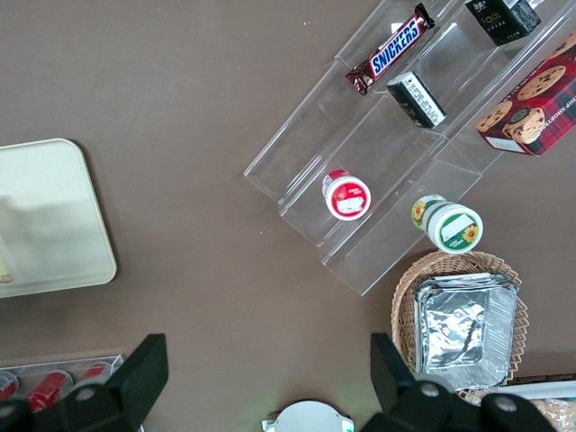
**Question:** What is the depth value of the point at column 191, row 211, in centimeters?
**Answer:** 61.3

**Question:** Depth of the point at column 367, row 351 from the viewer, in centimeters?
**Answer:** 70.6

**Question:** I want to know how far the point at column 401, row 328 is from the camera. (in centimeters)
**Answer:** 66.2

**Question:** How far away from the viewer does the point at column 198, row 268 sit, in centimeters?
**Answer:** 64.4

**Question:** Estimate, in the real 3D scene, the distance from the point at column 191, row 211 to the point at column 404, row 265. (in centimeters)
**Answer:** 39.9

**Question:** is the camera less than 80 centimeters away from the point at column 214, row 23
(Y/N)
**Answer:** Y

